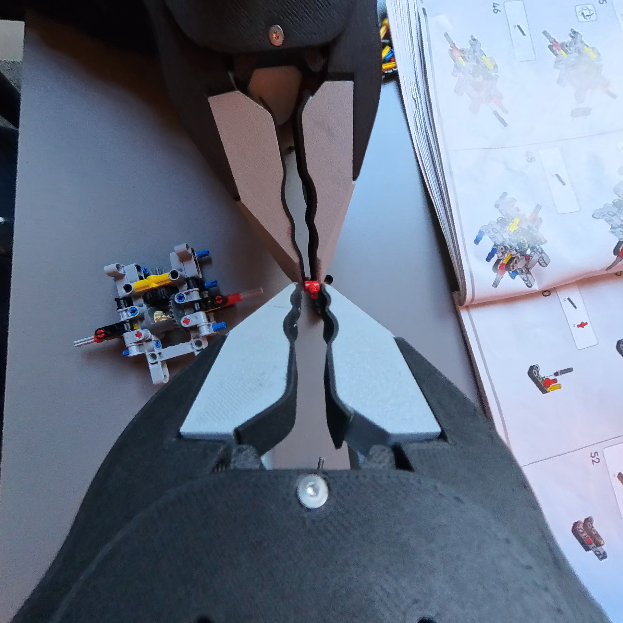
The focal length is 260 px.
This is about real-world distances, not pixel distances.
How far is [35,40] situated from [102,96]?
6.7 cm

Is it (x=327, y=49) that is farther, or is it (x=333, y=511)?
(x=327, y=49)

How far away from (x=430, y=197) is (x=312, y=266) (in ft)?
0.40

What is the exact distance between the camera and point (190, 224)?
0.20m

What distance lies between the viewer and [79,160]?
20.0cm

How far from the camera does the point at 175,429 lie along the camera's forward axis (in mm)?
64

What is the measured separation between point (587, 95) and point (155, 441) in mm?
360

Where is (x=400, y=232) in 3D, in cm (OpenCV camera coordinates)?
(7.0, -6.3, 20.8)

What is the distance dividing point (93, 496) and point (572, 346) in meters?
0.29

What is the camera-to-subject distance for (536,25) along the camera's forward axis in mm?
216

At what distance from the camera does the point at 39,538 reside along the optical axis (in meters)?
0.18

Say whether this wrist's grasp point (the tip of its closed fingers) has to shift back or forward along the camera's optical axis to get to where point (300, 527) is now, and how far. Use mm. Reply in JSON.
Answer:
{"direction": "back", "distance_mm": 108}

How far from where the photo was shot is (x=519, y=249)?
191mm

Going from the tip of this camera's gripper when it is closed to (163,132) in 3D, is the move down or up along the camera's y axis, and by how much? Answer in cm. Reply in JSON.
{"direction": "up", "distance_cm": 12.5}

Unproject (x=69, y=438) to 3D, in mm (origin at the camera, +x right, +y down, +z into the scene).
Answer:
(-176, 92, 189)

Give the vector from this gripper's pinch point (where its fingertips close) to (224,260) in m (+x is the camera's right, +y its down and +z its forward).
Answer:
(-0.067, -0.025, 0.048)

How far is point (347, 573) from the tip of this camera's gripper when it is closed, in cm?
12.5

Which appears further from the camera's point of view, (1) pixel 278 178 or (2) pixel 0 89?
(2) pixel 0 89

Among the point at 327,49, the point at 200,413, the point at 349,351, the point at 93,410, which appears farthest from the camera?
the point at 93,410

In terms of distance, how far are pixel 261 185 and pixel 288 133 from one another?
0.239 ft

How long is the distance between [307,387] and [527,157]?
0.810 ft

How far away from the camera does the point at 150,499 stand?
0.05m

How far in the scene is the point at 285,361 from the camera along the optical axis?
0.08 metres

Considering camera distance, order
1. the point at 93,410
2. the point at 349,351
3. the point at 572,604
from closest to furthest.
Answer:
the point at 572,604 < the point at 349,351 < the point at 93,410

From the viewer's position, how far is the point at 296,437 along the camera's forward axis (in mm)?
196

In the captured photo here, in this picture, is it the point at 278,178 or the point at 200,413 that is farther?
the point at 278,178

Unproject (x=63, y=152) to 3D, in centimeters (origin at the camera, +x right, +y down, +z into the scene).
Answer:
(-19.0, -12.2, 20.0)
